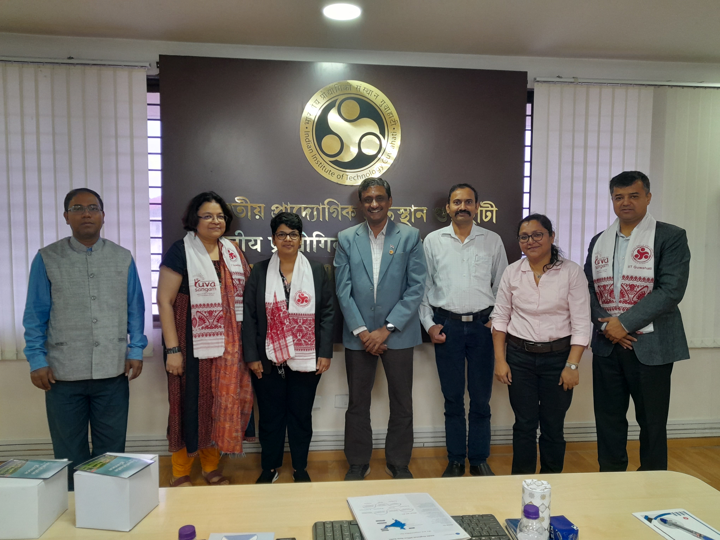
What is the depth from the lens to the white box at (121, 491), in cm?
138.1
